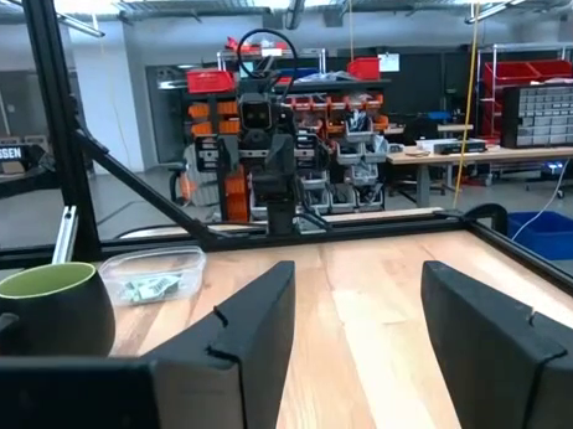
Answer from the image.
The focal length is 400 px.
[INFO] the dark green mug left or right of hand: left
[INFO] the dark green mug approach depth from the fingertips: 0.21 m
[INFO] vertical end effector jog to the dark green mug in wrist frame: down 0.16 m
